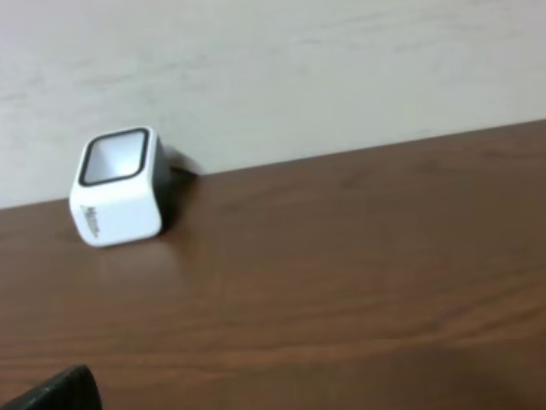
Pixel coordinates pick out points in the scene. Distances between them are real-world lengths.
The estimated distance from pixel 278,70 to pixel 354,219 is 21.2 cm.
Pixel 218,18 lies at roughly 54.8 cm from the camera.
The range from the camera to pixel 49,182 is 67.2 cm.
The nearer to the camera, of pixel 9,167 and pixel 354,219, is pixel 354,219.
The camera depth at pixel 125,237 is 52.6 cm.
Relative to the camera, pixel 278,70 is deeper than pixel 406,364 by 27.1 cm.
Pixel 406,364 lies at a distance from pixel 218,18 of about 42.2 cm.
